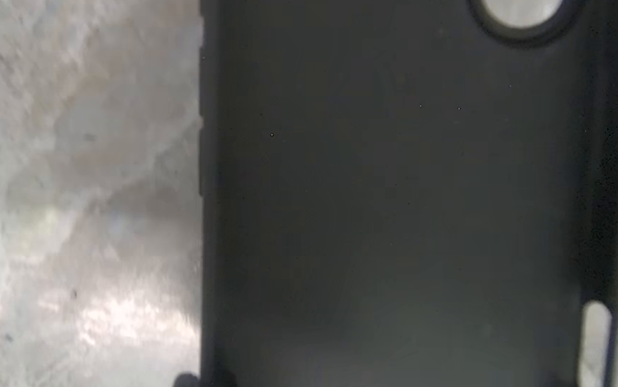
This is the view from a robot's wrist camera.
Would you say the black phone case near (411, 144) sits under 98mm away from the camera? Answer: No.
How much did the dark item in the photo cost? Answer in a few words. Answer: Can't tell from the photo.
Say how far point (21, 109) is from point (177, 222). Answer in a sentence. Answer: Between point (21, 109) and point (177, 222), the distance is 49mm.
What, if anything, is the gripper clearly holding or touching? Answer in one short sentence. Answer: No gripper can be clearly seen holding or touching anything.
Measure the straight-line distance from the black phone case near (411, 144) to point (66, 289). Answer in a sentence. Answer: The vector from the black phone case near (411, 144) to point (66, 289) has a length of 96mm.
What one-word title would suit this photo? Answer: Case
